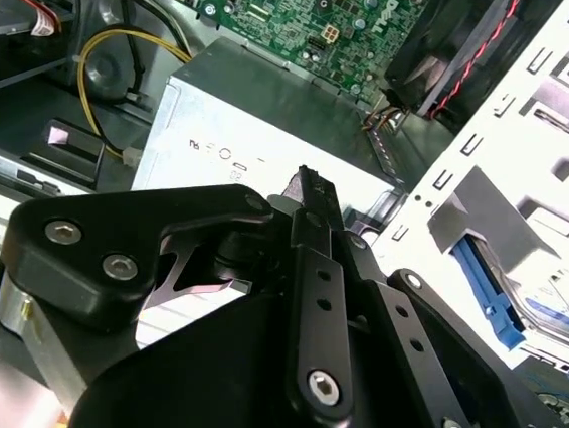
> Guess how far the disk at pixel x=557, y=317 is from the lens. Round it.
Roughly 32 cm
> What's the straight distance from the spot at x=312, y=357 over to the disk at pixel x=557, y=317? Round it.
Roughly 33 cm
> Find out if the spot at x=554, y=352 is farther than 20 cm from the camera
Yes
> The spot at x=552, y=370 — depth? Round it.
Roughly 170 cm
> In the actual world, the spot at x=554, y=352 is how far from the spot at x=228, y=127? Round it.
Roughly 29 cm
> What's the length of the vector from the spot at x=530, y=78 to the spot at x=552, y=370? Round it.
Roughly 199 cm
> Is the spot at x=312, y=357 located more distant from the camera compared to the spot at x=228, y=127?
No
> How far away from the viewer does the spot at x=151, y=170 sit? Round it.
Roughly 22 cm
